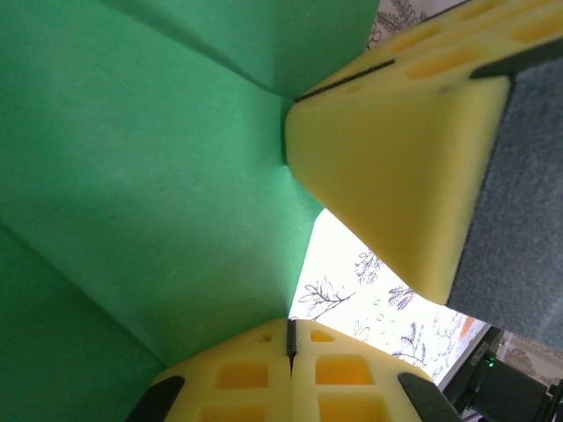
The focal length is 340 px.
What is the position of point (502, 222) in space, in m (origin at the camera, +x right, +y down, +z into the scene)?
(0.028, 0.001, 0.044)

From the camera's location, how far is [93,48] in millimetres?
42

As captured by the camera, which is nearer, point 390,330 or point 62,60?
point 62,60

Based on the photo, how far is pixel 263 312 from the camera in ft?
0.281

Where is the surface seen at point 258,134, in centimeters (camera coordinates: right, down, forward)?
(-0.5, -1.4, 6.4)

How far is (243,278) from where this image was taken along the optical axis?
7.6 cm

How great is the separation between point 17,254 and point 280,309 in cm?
6.0

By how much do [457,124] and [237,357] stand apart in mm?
59

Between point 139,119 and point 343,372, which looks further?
point 343,372

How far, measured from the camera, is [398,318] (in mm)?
160

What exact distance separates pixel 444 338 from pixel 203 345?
22.8 cm

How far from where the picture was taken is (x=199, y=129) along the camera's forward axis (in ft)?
0.181

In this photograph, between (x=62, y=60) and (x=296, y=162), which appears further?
(x=296, y=162)

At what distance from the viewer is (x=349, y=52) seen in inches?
2.94

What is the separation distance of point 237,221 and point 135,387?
0.126 ft

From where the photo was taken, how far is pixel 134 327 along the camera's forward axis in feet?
0.200

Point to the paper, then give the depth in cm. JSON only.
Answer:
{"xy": [159, 176], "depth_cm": 5.3}

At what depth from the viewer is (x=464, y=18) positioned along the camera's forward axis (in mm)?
65
